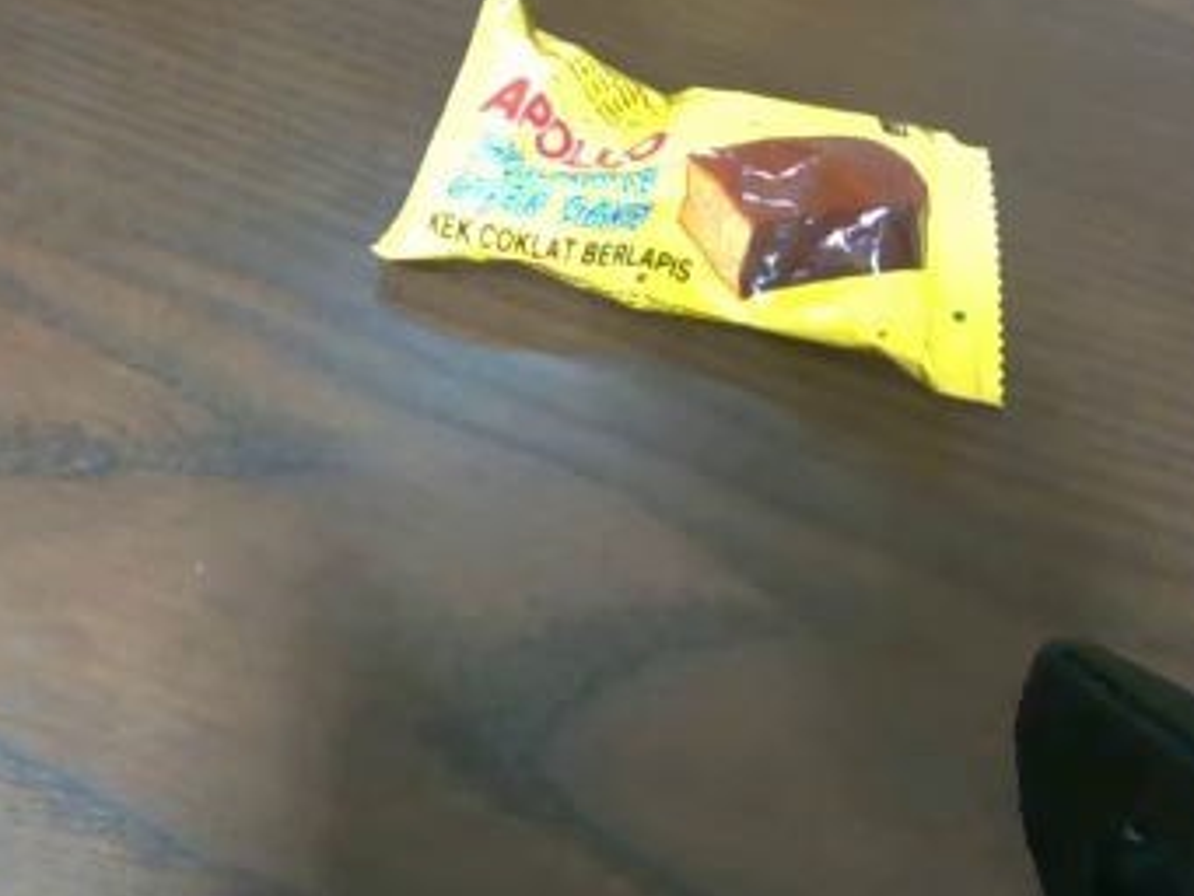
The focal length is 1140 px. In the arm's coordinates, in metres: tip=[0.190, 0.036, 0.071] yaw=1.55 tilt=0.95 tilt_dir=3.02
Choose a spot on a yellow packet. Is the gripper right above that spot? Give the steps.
Yellow packet: at (768, 215)
Going straight down, the gripper lands at: (375, 828)
Offset right in the picture ≈ 0.061 m
Offset up in the picture ≈ 0.095 m
Picture right, in the arm's axes = (cos(yaw), sin(yaw)) = (cos(1.55), sin(1.55)) = (0.021, 1.000)
Picture up, in the arm's axes = (-sin(yaw), cos(yaw)) = (-1.000, 0.021)
Move = offset right × picture right + offset up × picture up = 0.061 × (0.021, 1.000) + 0.095 × (-1.000, 0.021) = (-0.094, 0.063) m
New position = tip + move = (0.190, 0.036) + (-0.094, 0.063) = (0.096, 0.099) m
Length of the move = √((-0.094)² + 0.063²) = 0.113 m
Lined up (within 0.02 m)? 0.113 ≥ 0.02, so no
